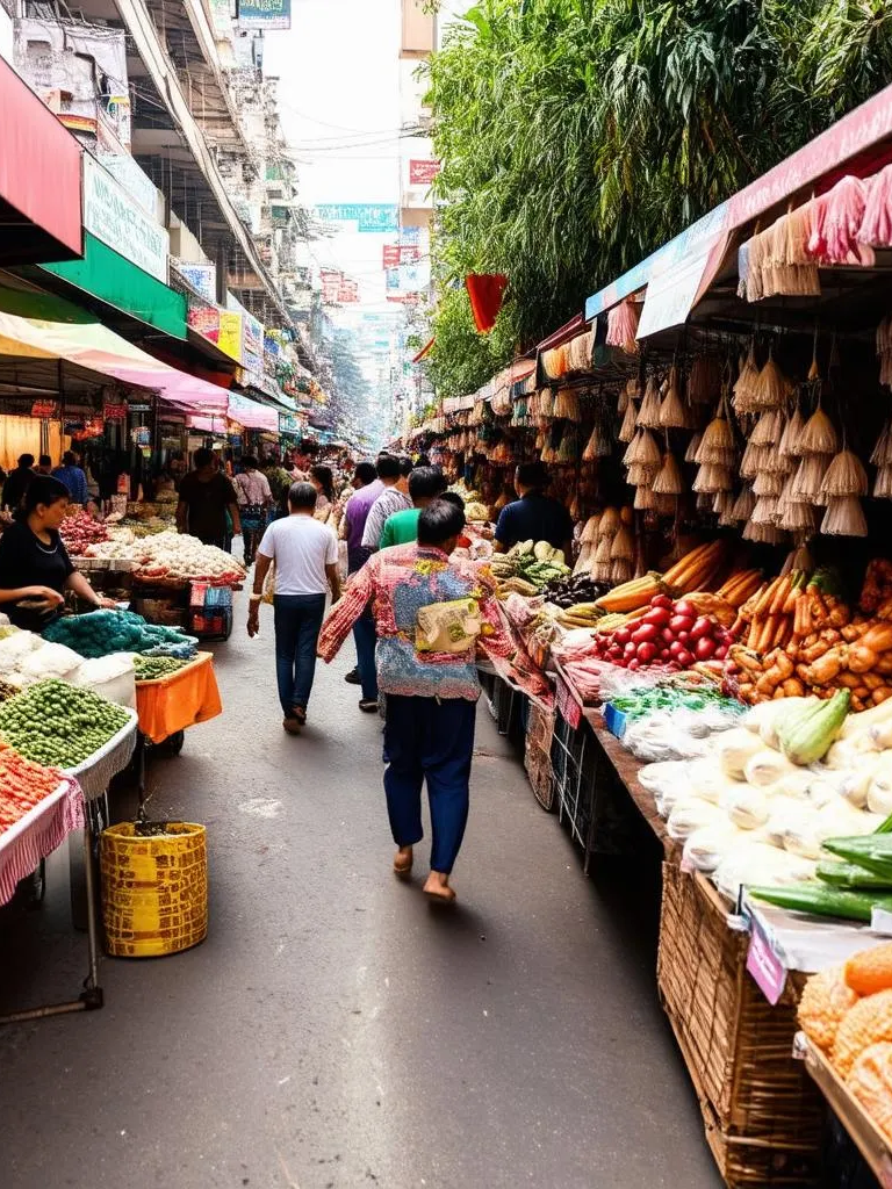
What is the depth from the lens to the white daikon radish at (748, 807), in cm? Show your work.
Edges: (721, 805), (768, 805)
True size across the view ≈ 15.9 cm
Size in the image = 768 - 721 = 47 px
Focal length ≈ 1000 px
Distance from the camera = focal length × true size / size in the image = 1000 × 15.9 / 47 = 338.3 cm
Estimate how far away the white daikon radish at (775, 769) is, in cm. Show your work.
Edges: (745, 779), (785, 757)
True size across the view ≈ 16.9 cm
Size in the image = √((785 - 745)² + (779 - 757)²) = 46 px
Distance from the camera = focal length × true size / size in the image = 1000 × 16.9 / 46 = 367.4 cm
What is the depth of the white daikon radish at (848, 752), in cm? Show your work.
Edges: (824, 766), (874, 745)
True size across the view ≈ 20.4 cm
Size in the image = √((874 - 824)² + (766 - 745)²) = 54 px
Distance from the camera = focal length × true size / size in the image = 1000 × 20.4 / 54 = 377.8 cm
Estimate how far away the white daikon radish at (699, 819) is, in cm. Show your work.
Edges: (667, 833), (720, 808)
True size across the view ≈ 20.7 cm
Size in the image = √((720 - 667)² + (833 - 808)²) = 59 px
Distance from the camera = focal length × true size / size in the image = 1000 × 20.7 / 59 = 350.8 cm
